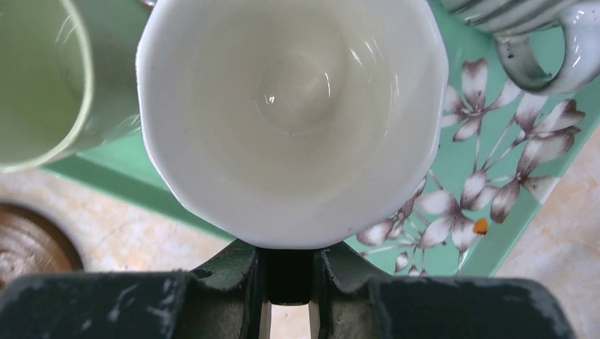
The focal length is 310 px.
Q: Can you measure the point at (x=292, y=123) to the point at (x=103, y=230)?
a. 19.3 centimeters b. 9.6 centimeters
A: a. 19.3 centimeters
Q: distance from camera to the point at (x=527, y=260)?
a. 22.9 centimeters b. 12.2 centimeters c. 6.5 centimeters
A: a. 22.9 centimeters
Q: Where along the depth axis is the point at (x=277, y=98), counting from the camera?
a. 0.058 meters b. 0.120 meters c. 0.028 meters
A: b. 0.120 meters
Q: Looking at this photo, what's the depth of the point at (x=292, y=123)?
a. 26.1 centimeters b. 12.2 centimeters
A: b. 12.2 centimeters
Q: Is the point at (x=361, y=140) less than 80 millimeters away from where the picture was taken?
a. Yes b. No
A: b. No
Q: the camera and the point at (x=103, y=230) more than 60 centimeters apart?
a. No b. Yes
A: a. No
